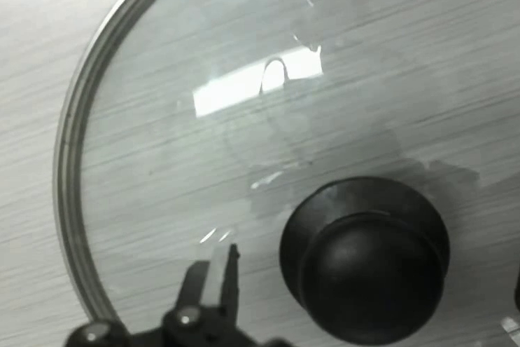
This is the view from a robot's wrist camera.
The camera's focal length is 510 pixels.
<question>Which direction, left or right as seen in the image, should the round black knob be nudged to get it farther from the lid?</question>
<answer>left</answer>
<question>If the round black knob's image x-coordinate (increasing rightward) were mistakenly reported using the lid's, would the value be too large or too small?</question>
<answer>too large</answer>
